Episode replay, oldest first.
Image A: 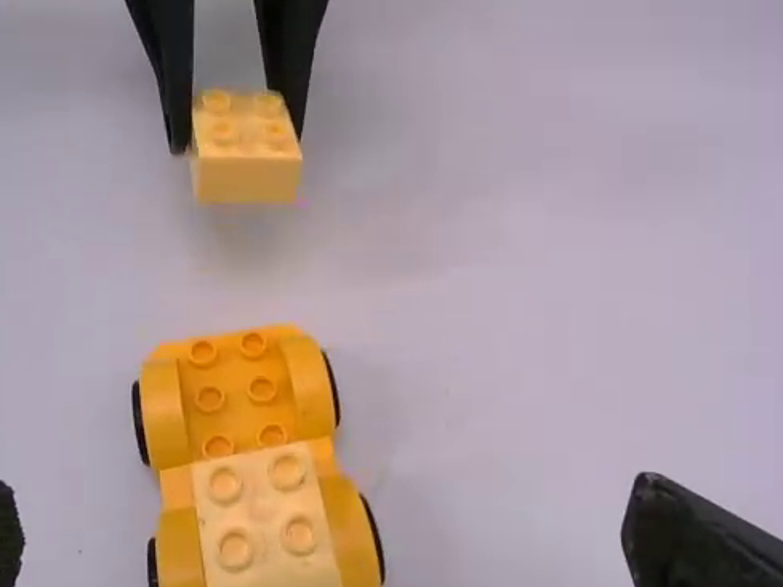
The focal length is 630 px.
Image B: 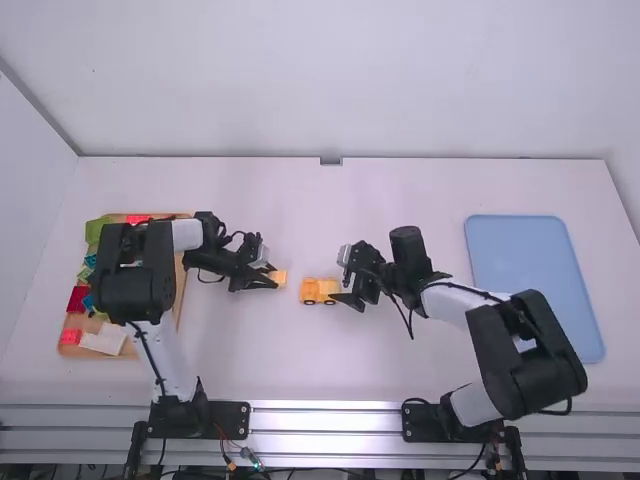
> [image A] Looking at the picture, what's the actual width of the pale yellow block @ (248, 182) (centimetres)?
3.2 centimetres
